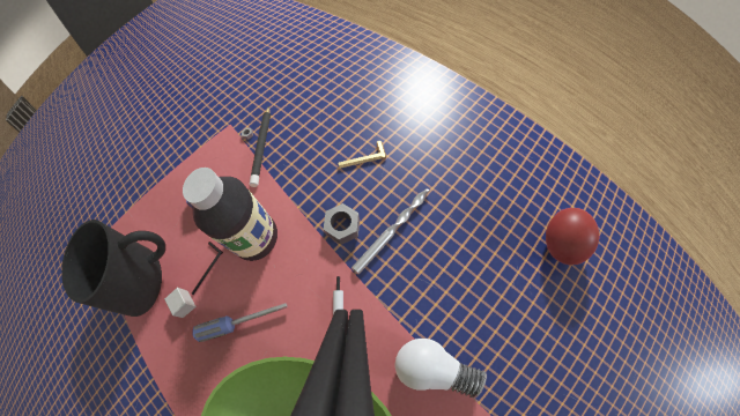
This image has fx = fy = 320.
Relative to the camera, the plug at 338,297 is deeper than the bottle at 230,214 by 5 centimeters.
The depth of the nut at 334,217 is 31 centimeters.
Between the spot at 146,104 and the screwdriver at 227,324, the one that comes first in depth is the screwdriver at 227,324.
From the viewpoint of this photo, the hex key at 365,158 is 34 centimeters away.
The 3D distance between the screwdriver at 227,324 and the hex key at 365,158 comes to 22 centimeters.
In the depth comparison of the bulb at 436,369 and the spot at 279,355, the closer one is the bulb at 436,369.
